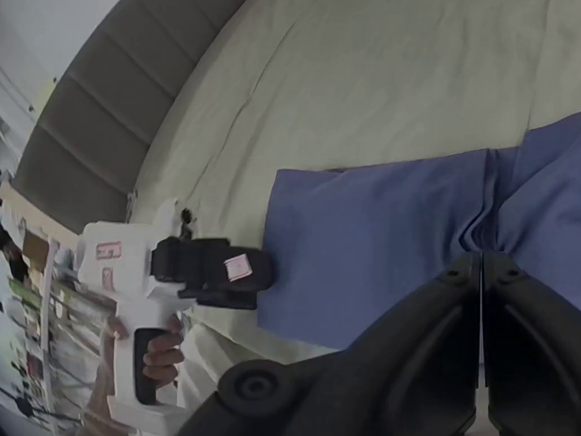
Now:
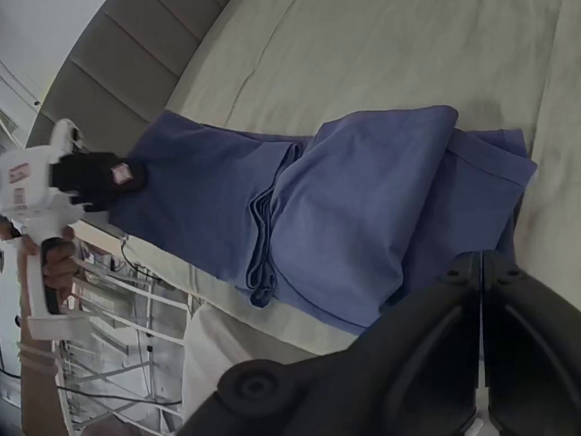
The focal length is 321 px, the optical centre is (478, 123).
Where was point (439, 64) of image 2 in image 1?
[426, 106]
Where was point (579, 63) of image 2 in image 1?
[557, 107]
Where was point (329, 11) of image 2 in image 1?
[321, 46]
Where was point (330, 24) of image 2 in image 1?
[322, 59]
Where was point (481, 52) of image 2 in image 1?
[465, 95]
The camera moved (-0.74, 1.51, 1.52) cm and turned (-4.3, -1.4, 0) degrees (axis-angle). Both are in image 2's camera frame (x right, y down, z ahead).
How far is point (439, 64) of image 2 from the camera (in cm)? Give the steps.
Same point in image 1: (426, 106)
Lens distortion: small
Without the rotation = (426, 106) rotated by (4.3, 1.4, 0) degrees = (434, 82)
Parallax in y = 82 - 64 = 18 px
Pixels from centre = 82 - 123 = -41 px
Depth = (focal length · move down - pixels from centre · move ahead) / parallax = (321 · 1.51 - (-41) · 1.52) / 18 = (484.71 - (-62.32)) / 18 = 547.03 / 18 = 30.4 cm
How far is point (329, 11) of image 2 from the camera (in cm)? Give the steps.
Same point in image 1: (321, 46)
Lens distortion: too large to triangulate
Depth by eye ≈ 44.0 cm
